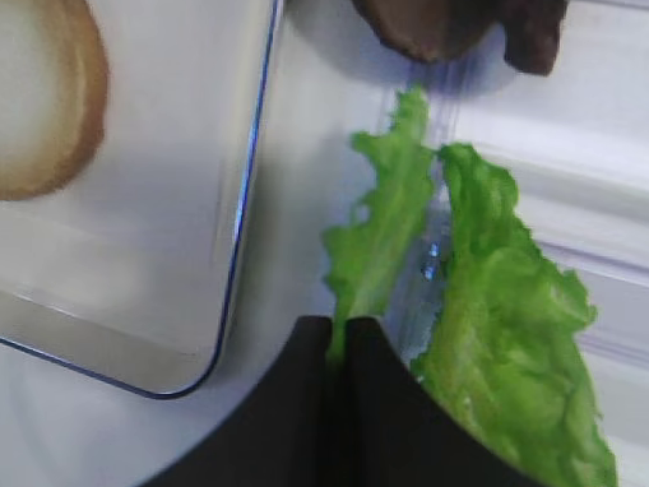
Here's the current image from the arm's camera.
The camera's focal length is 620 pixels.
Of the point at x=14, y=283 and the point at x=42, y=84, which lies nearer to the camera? the point at x=42, y=84
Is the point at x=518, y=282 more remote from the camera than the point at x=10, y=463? no
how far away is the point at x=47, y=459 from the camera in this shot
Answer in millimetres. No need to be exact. 306 mm
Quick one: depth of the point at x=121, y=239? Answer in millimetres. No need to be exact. 271 mm
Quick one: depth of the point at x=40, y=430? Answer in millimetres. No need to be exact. 305 mm
